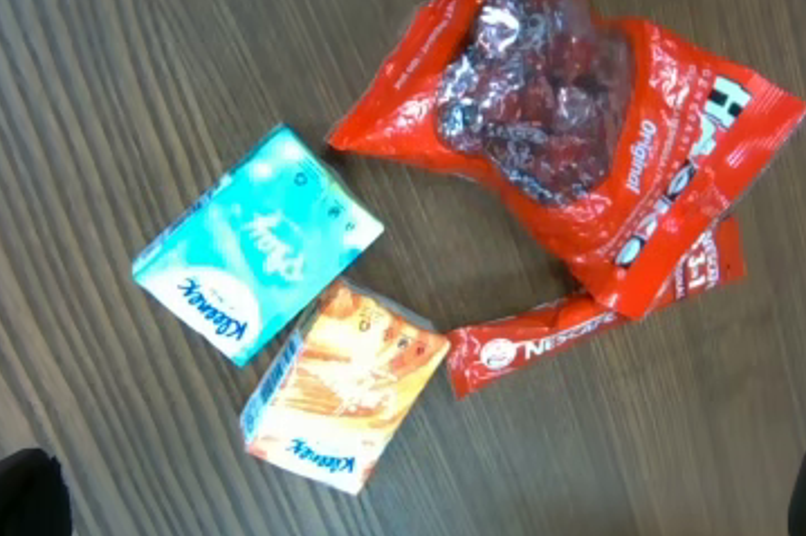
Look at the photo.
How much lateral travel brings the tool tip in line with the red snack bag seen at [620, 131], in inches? About 2.8 in right.
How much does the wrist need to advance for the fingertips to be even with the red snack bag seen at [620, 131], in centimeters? Roughly 19.1 cm.
